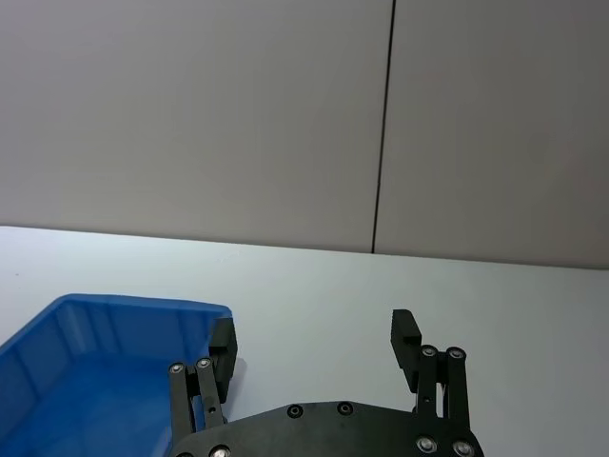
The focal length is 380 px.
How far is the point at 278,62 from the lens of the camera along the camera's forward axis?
1.611ft

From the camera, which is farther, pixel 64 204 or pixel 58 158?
pixel 64 204

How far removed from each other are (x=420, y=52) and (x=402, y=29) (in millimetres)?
35

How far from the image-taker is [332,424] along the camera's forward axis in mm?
107

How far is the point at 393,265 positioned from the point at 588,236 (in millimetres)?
266

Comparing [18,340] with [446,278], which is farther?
[446,278]

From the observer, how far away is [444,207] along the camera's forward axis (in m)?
0.54

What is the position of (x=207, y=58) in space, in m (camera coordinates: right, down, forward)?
(-0.128, -0.230, 0.503)

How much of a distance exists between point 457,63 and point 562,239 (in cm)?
28.7

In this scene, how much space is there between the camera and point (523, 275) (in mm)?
520

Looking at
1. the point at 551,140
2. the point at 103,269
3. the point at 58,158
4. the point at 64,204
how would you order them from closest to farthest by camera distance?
the point at 551,140 < the point at 103,269 < the point at 58,158 < the point at 64,204

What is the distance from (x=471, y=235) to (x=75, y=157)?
624 mm

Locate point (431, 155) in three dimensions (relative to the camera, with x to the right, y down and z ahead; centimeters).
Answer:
(17.4, -9.9, 50.7)

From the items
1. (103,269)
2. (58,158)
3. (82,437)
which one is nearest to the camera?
(82,437)

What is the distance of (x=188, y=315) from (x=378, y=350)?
200 mm

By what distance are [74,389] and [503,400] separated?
15.76 inches

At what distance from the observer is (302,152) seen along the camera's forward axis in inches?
21.20

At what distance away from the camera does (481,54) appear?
44.4 cm

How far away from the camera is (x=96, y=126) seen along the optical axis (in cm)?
56.5

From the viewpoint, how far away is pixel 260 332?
42.6 centimetres

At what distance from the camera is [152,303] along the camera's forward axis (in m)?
0.36

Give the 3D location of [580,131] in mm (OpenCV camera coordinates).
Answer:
(342, -120, 456)

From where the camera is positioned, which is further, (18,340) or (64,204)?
(64,204)
